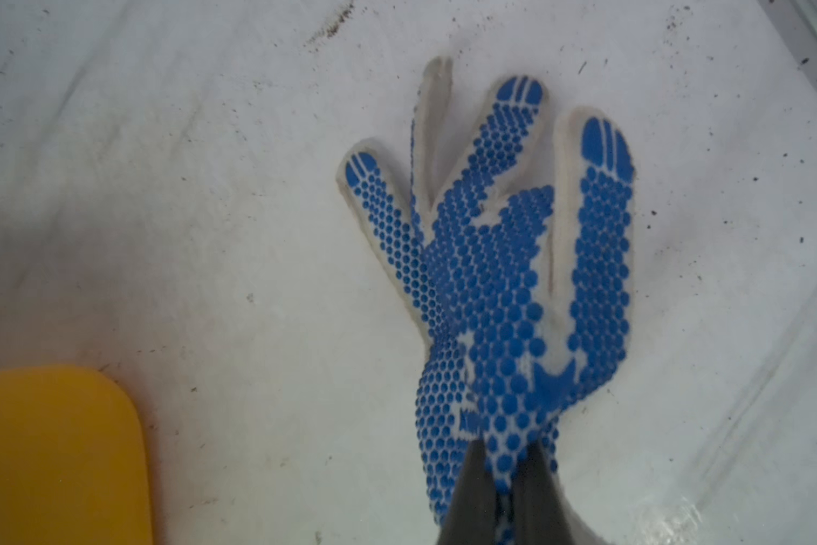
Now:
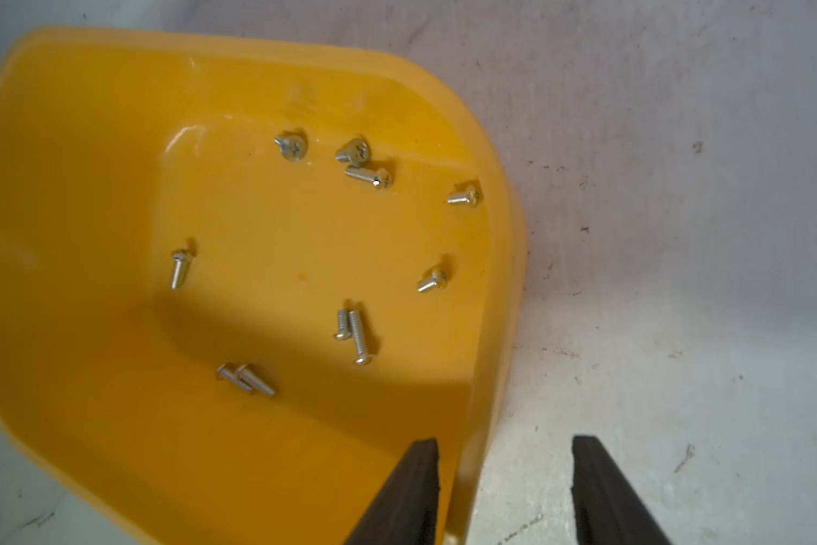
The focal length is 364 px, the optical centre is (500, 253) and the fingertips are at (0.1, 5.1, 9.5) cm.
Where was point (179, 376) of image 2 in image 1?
out of view
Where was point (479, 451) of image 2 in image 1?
out of view
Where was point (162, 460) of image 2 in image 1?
out of view
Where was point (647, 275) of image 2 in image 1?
[247, 407]
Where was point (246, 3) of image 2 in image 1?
out of view
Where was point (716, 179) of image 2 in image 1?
[270, 316]
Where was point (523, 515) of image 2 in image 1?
out of view
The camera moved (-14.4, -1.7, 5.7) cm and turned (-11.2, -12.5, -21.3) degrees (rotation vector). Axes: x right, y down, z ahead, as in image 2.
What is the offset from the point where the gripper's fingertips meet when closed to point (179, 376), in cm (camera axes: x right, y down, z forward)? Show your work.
Match in image 1: out of view, so can't triangulate
Depth by eye ≈ 19.3 cm
Right of the camera ≈ -17.1 cm
Down from the camera ≈ 6.1 cm
From the fingertips = (right, down, depth) - fingertips = (-17.1, 6.1, 19.3) - (0.1, 5.1, 9.5) = (-17.2, 1.0, 9.8) cm
Between the fingers? no
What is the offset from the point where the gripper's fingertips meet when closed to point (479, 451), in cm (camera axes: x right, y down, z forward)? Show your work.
Match in image 1: out of view, so can't triangulate
Depth by eye ≈ 8.5 cm
Right of the camera ≈ -0.5 cm
Down from the camera ≈ 4.3 cm
From the fingertips = (right, down, depth) - fingertips = (-0.5, 4.3, 8.5) - (0.1, 5.1, 9.5) = (-0.6, -0.8, -1.0) cm
Between the fingers? maybe
